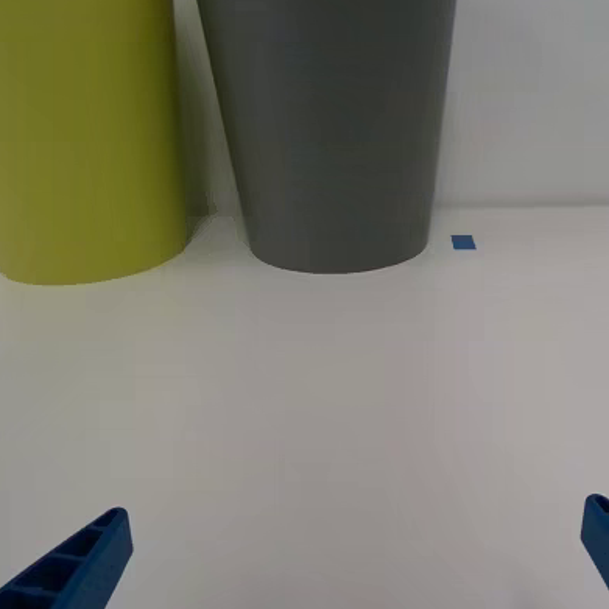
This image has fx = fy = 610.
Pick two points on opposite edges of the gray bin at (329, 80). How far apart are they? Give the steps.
Actual size ≈ 16.5 cm
Opposite edges: (218, 98), (443, 98)
Size in pixels = 443 − 218 = 225 px
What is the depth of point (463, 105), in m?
0.583
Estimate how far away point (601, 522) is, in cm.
14.2
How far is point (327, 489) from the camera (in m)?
0.263
